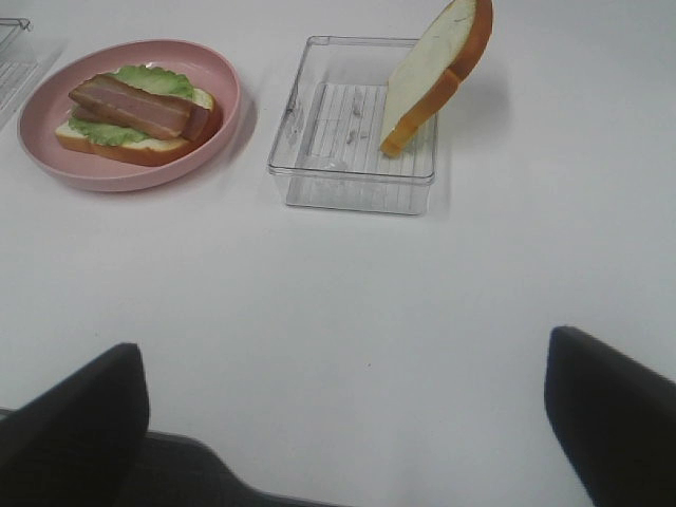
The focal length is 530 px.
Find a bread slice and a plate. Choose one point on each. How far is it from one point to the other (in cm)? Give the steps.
Bread slice: pixel (424, 81), depth ≈ 43.5 cm
Plate: pixel (86, 171), depth ≈ 47.9 cm
Difference in the image plane ≈ 30.5 cm
Depth difference = 47.9 - 43.5 = 4.4 cm
Distance = sqrt(difference in the image plane^2 + depth difference^2) = sqrt(30.5^2 + 4.4^2) = 30.8 cm
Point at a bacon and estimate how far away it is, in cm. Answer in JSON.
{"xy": [165, 116], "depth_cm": 47.0}
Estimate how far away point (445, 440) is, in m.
0.324
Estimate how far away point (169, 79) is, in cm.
51.7
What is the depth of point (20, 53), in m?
0.618
